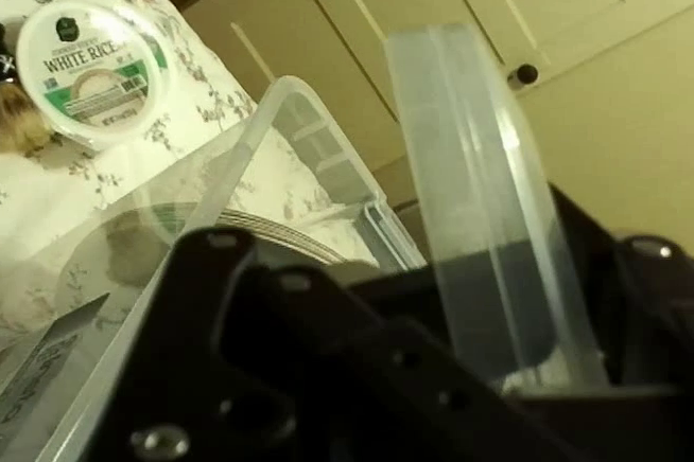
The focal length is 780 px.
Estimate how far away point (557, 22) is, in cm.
205.3
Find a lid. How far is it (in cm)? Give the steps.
Location: (93, 81)
Edges: (44, 7), (139, 133)
Apparent size = sqrt((139 - 44)^2 + (133 - 7)^2) = 158 px
Real size: about 13.2 cm
Distance = focal length * real size / apparent size = 780 * 13.2 / 158 = 65.2 cm
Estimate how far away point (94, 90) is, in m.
0.673
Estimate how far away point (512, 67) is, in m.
2.125
